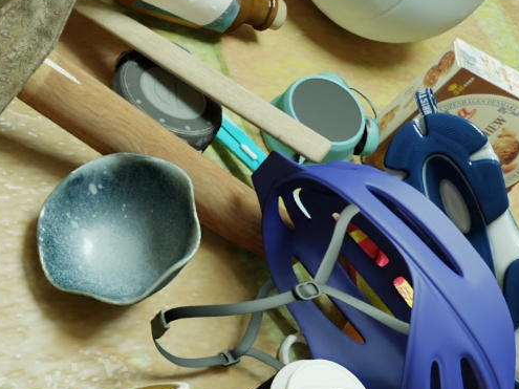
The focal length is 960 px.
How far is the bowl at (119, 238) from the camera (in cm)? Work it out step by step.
Edge pixels: (36, 229), (201, 229)
Physical size ≈ 11.0 cm
Size in pixels = 201 − 36 = 165 px
Distance from the camera = focal length × physical size ÷ size in pixels = 960 × 11.0 ÷ 165 = 64.0 cm
